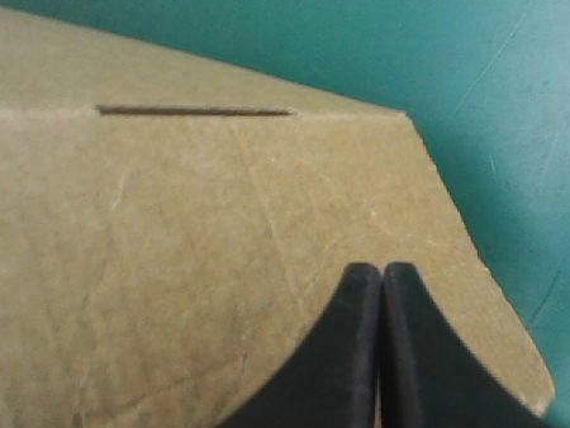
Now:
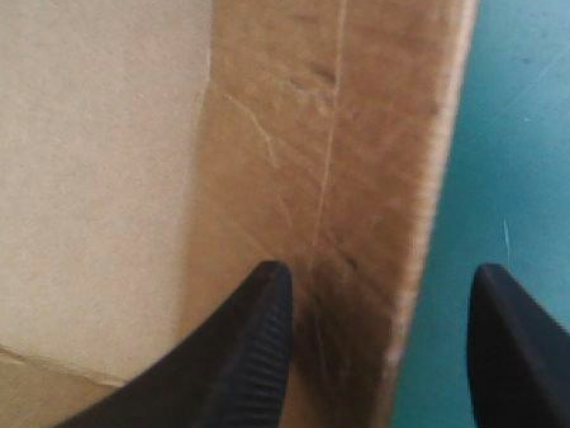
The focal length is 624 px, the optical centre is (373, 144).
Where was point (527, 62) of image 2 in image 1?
[493, 42]
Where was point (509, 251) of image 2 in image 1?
[496, 173]
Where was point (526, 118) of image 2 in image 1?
[496, 78]
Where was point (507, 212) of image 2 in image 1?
[491, 145]
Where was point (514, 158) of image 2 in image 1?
[492, 107]
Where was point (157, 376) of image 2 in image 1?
on the gripper
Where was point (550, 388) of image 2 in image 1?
on the gripper
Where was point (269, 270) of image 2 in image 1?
on the gripper
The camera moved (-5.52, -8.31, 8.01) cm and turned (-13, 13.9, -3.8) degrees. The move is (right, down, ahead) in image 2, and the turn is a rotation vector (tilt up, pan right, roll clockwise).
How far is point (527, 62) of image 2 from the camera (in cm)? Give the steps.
In image 1: (493, 42)
Lens distortion: small
With the camera's turn undone = (493, 42) rotated by (13, -13.9, 3.8) degrees = (354, -105)
Parallax in x = 354 - 527 = -173 px
Pixels from centre = 354 - 373 = -19 px
Depth = (focal length * move right - pixels from centre * move ahead) / parallax = (624 * (-5.52) - (-19) * 8.01) / (-173) = (-3444.48 - (-152.19)) / (-173) = -3292.29 / (-173) = 19.0 cm
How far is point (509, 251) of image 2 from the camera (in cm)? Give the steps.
In image 1: (496, 173)
Lens distortion: small
With the camera's turn undone = (496, 173) rotated by (13, -13.9, 3.8) degrees = (346, 33)
Parallax in y = 33 - 251 = -218 px
Pixels from centre = 33 - 144 = -111 px
Depth = (focal length * move down - pixels from centre * move ahead) / parallax = (624 * (-8.31) - (-111) * 8.01) / (-218) = (-5185.44 - (-889.11)) / (-218) = -4296.33 / (-218) = 19.7 cm
